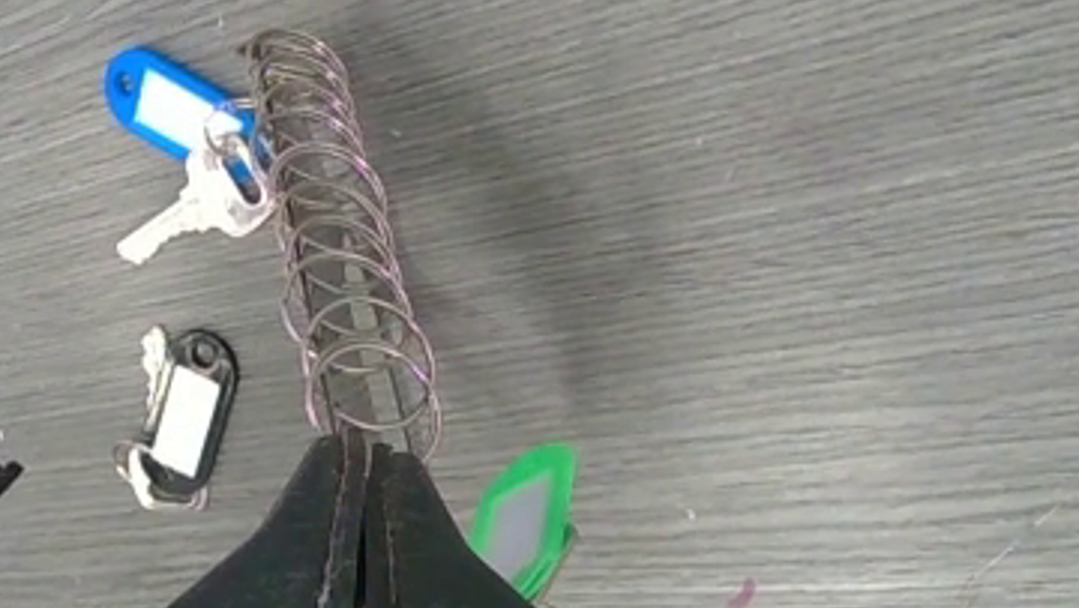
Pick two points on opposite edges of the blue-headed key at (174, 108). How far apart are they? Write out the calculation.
Real span ≈ 2.1 cm
Endpoints: (154, 146), (193, 75)
Span in the image = √((193 - 154)² + (146 - 75)²) = 81 px
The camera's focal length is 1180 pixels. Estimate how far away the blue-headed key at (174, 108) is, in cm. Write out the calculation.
Depth = focal length × real span / span in the image = 1180 × 2.1 / 81 = 30.6 cm
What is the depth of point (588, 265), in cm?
26.2
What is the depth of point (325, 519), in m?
0.12
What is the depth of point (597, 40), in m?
0.25
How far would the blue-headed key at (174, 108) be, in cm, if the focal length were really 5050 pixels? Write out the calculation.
Depth = focal length × real span / span in the image = 5050 × 2.1 / 81 = 130.9 cm
